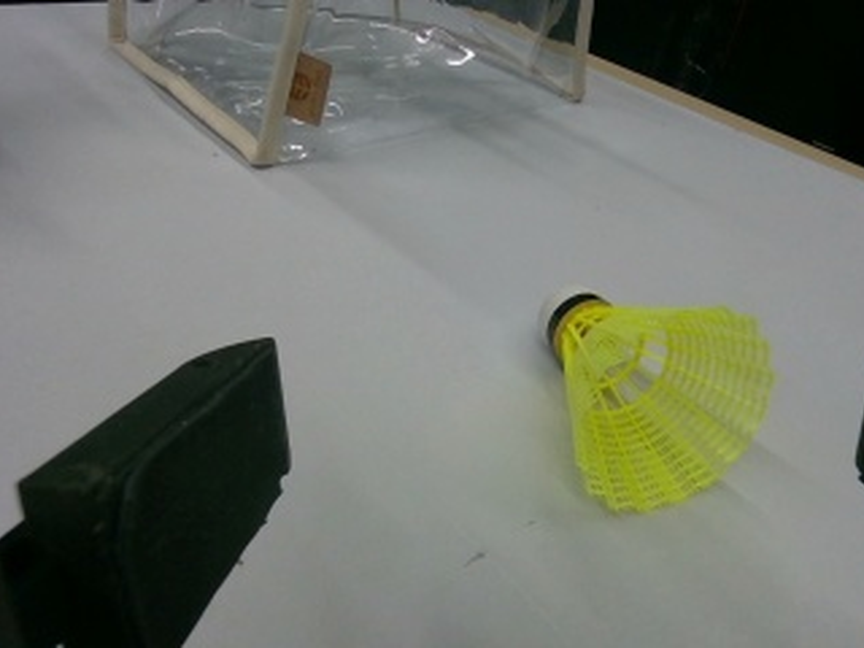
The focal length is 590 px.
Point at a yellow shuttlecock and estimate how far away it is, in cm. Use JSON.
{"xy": [670, 376], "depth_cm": 19.5}
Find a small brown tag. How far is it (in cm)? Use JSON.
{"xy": [311, 68], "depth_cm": 28.5}
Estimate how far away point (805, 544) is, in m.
0.171
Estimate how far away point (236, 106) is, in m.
0.343
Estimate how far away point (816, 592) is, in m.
0.160
